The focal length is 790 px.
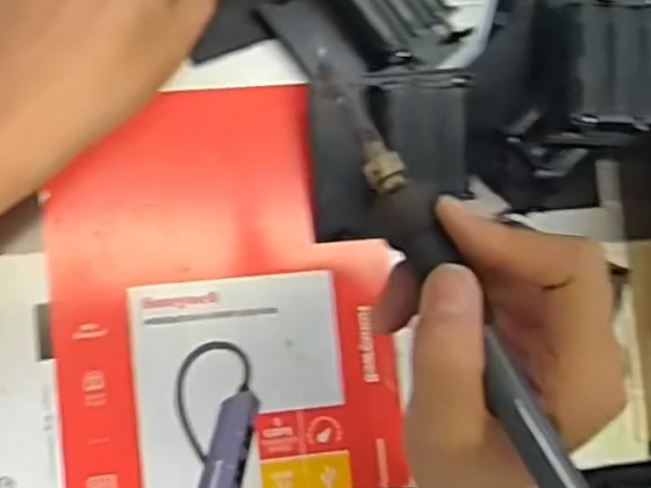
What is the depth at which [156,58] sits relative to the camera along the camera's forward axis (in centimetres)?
30.3

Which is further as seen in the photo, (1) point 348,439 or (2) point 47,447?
(1) point 348,439

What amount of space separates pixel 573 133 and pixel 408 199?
151mm

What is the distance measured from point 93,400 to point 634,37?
296mm

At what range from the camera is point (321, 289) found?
39.3cm

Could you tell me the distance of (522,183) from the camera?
415 millimetres

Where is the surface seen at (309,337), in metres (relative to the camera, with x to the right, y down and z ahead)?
(-0.010, 0.046, 0.394)

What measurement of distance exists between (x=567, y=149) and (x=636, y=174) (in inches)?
1.67

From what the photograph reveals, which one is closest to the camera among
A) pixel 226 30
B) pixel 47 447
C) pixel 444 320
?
pixel 444 320

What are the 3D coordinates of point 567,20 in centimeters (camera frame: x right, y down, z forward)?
(10.8, -10.4, 39.1)

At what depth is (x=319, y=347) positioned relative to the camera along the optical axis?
394 millimetres

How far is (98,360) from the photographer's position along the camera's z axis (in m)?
0.358

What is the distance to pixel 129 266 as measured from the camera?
0.365m

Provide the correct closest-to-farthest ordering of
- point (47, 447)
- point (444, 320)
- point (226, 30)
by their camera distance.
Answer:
1. point (444, 320)
2. point (47, 447)
3. point (226, 30)

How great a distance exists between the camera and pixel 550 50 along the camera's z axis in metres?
0.400

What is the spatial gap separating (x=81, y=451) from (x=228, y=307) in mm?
97

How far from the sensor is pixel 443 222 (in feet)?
0.890

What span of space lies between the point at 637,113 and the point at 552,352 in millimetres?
164

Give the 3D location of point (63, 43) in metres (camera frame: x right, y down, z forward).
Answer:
(-0.096, -0.074, 0.275)

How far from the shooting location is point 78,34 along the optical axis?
0.277 metres

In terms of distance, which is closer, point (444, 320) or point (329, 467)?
point (444, 320)

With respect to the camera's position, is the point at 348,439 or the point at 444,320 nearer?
the point at 444,320

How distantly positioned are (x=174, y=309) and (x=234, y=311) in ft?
0.095
